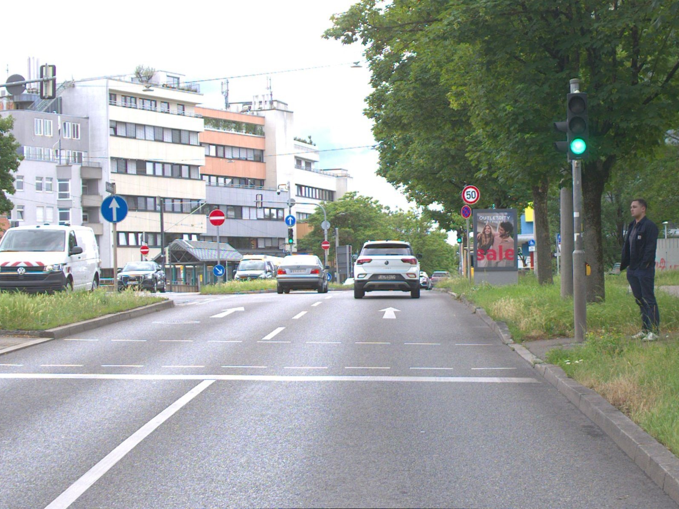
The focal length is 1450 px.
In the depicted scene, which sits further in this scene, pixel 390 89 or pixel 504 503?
pixel 390 89

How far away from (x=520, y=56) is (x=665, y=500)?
51.5ft

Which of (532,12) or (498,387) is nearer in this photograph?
(498,387)

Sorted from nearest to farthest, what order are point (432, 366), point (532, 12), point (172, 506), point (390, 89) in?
point (172, 506) < point (432, 366) < point (532, 12) < point (390, 89)

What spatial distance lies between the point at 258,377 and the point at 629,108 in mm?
9560

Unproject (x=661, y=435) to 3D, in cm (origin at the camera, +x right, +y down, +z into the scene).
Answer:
(215, 120, 970)

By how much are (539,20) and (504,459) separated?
16.3 metres

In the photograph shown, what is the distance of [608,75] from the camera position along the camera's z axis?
2360 cm

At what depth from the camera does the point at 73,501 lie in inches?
321

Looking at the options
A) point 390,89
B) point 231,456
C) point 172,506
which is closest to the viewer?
point 172,506

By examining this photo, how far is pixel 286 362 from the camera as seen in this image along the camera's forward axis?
17.1 metres

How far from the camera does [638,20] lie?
2173 cm

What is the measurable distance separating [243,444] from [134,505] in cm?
233

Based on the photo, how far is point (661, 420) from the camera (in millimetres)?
9768

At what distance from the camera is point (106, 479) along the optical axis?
8857 millimetres

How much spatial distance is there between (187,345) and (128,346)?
801mm

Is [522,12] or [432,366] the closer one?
[432,366]

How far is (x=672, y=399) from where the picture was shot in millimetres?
11302

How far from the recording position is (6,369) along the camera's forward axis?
16.3 m

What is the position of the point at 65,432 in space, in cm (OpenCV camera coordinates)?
(-207, 134, 1103)

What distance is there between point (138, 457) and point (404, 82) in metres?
24.4

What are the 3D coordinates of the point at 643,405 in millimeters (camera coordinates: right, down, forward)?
(2366, 1171, 11320)

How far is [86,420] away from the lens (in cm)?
1171
